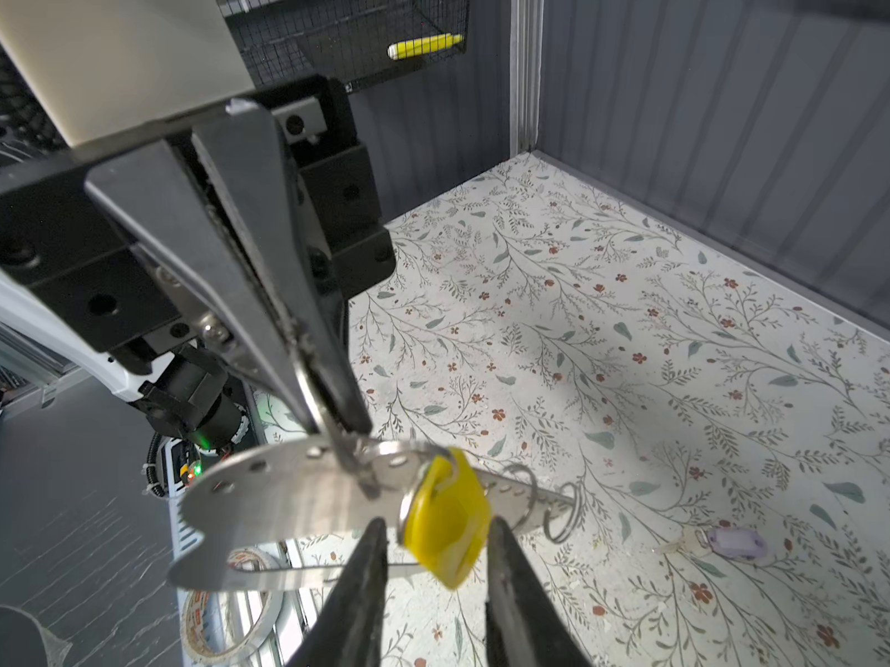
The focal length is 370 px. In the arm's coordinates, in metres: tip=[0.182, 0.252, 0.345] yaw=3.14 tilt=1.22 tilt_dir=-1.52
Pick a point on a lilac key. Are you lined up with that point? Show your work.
Lilac key: pixel (736, 543)
Spot straight below the gripper: (492, 658)
Gap right in the image ~ 0.239 m
Gap up in the image ~ 0.077 m
Image right, in the arm's axes = (cos(yaw), sin(yaw)) = (cos(3.14), sin(3.14)) = (-1.000, 0.002)
Image up, in the arm's axes = (-sin(yaw), cos(yaw)) = (-0.002, -1.000)
Move = gap right * image right + gap up * image up = 0.239 * (-1.000, 0.002) + 0.077 * (-0.002, -1.000) = (-0.239, -0.077) m
Target = tip + move = (0.182, 0.252) + (-0.239, -0.077) = (-0.057, 0.175) m
Distance to move = sqrt((-0.239)**2 + (-0.077)**2) = 0.251 m
Lined up (within 0.02 m)? 0.251 >= 0.02, so no
